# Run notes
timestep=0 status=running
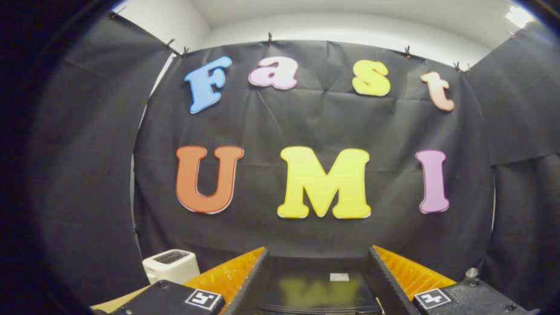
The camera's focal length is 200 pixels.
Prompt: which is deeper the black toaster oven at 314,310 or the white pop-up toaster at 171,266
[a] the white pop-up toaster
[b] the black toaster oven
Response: [a]

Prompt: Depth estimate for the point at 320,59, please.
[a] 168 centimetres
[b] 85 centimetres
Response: [b]

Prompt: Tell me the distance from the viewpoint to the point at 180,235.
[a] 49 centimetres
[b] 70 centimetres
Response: [b]

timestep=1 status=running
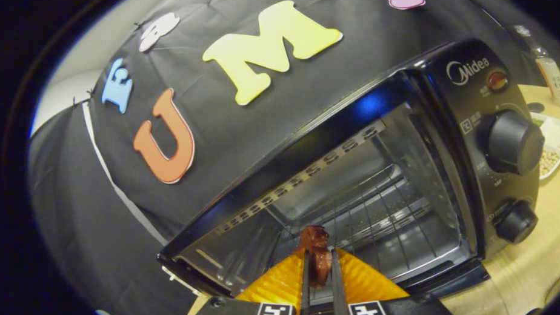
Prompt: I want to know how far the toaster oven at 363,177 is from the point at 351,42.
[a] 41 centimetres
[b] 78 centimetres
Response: [a]

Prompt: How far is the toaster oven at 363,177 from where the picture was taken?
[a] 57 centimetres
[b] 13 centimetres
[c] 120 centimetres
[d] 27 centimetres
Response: [d]

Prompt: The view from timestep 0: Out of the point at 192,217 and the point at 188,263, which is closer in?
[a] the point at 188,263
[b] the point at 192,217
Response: [a]

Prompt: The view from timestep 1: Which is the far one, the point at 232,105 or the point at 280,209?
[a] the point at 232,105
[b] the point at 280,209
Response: [a]

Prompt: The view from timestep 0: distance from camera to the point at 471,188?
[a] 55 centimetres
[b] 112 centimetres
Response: [a]

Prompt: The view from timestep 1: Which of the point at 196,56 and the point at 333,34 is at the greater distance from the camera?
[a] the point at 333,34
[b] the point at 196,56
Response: [b]

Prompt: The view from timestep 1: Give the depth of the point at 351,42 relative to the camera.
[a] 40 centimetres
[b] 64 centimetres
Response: [a]

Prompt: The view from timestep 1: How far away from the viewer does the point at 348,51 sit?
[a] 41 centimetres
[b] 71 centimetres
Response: [a]

